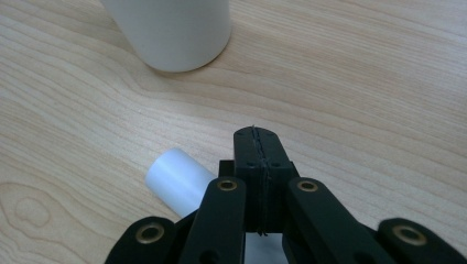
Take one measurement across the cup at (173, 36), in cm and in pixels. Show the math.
True size ≈ 6.6 cm
Edges: (125, 36), (229, 36)
Size in pixels = 229 − 125 = 104 px
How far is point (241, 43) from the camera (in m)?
0.170
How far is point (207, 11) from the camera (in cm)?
13.2
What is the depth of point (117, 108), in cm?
15.8
